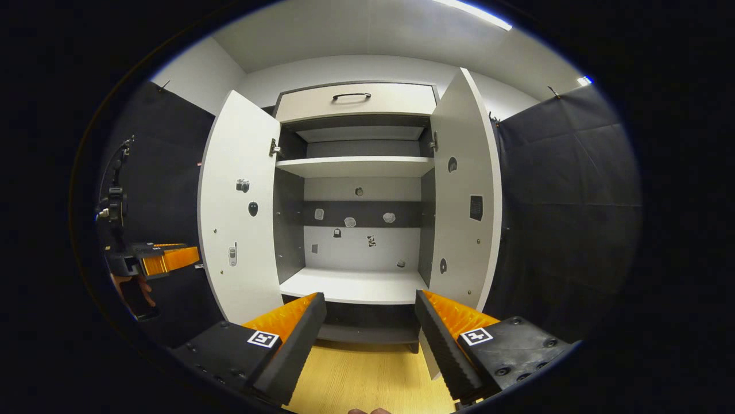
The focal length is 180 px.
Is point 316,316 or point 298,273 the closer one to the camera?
point 316,316

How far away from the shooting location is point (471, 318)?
0.078 metres

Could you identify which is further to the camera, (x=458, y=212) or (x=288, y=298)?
(x=288, y=298)

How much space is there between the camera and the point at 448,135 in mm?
274

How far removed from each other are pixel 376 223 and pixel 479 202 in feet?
1.550

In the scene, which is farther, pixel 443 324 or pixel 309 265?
pixel 309 265

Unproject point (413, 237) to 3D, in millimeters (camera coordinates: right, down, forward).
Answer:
(172, 73, 648)

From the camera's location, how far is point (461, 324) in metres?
0.075

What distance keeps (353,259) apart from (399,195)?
33.4 centimetres

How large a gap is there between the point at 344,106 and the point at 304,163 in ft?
0.711

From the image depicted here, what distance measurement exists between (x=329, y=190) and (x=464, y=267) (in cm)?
55.3

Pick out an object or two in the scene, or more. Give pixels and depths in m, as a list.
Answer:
- shoe cabinet (356,103): 0.363 m

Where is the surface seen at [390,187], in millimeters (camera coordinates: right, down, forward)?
(81, -138, 628)

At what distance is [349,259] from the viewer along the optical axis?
681 millimetres

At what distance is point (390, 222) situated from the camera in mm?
647

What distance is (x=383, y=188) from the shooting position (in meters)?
0.631

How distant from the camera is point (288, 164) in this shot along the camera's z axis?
17.16 inches

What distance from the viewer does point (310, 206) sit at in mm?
657
